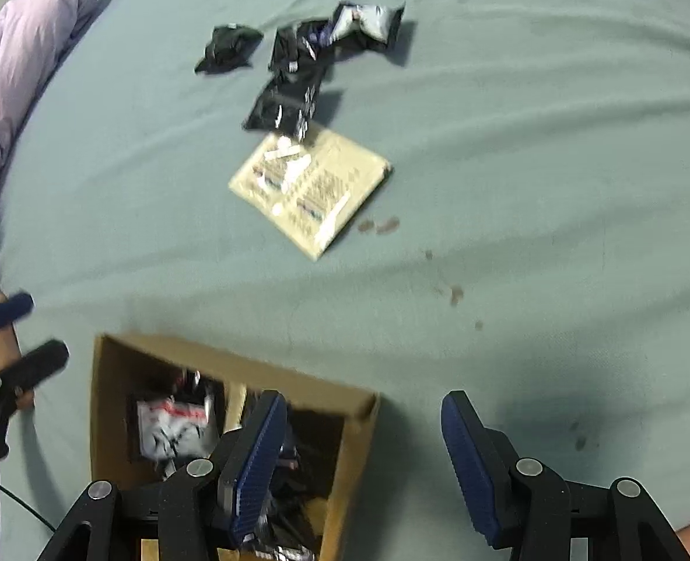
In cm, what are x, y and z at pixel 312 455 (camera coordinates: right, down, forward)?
(-2.1, 10.6, 20.4)

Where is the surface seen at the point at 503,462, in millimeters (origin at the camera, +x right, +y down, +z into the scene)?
(39, 45, 76)

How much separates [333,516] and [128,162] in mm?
365

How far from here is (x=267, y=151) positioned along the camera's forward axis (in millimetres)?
261

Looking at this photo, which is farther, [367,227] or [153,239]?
[153,239]

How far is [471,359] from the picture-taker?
0.667 ft

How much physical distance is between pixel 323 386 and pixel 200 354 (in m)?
0.085

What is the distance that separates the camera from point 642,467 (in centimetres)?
15.6

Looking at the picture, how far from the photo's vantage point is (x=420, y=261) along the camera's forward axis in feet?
0.724

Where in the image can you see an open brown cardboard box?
(352, 413)

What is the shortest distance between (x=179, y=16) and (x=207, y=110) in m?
0.232

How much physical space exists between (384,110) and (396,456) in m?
0.239

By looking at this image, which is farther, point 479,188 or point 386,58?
point 386,58

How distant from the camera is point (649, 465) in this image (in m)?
0.154

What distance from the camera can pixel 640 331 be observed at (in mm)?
173

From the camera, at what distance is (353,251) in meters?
0.234

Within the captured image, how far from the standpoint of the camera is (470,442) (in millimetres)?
85
